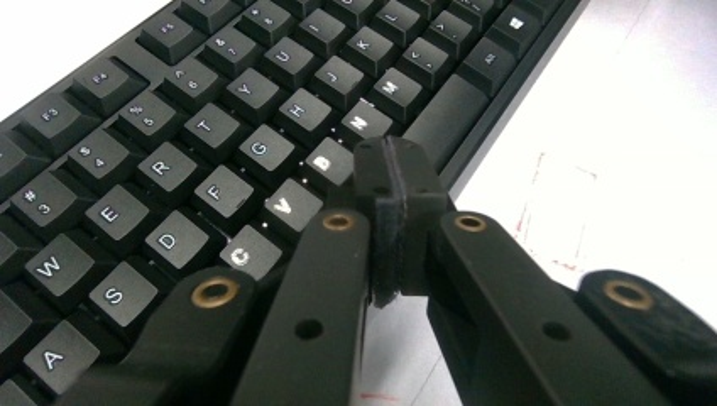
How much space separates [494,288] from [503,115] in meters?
0.11

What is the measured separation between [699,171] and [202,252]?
0.19 m

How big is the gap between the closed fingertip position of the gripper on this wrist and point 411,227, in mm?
25

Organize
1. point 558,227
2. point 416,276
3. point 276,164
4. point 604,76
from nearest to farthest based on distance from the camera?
point 416,276 → point 276,164 → point 558,227 → point 604,76

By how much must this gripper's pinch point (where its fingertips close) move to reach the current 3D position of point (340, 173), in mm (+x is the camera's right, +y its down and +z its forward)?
(-10, -5, 8)

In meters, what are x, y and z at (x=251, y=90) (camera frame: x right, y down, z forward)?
(-0.036, -0.038, 0.123)

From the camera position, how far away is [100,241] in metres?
0.10

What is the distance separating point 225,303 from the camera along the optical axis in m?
0.06

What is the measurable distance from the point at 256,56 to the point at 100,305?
0.09 meters

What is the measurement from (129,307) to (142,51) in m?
0.09

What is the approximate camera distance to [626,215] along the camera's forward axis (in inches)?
5.44

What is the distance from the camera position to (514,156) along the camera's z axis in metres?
0.14

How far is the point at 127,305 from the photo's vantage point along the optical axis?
0.315 feet

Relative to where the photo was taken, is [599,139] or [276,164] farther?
[599,139]

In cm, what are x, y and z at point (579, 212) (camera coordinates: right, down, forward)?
(8.3, 0.3, 13.7)

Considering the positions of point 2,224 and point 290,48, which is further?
point 290,48

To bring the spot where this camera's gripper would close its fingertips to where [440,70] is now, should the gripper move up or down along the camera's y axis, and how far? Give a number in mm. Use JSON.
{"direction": "up", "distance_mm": 44}

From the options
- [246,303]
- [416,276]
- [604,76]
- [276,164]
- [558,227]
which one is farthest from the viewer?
[604,76]

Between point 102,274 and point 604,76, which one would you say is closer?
point 102,274

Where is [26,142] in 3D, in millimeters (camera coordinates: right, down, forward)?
(-104, -19, 113)

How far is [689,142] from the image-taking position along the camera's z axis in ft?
0.50

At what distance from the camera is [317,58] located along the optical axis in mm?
132

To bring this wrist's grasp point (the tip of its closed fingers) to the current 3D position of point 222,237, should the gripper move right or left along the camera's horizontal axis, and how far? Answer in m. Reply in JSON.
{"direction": "left", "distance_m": 0.045}

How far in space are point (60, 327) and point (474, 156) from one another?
140 mm

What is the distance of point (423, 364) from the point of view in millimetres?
114

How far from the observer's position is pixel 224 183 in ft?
0.36

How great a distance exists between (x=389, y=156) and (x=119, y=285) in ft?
0.27
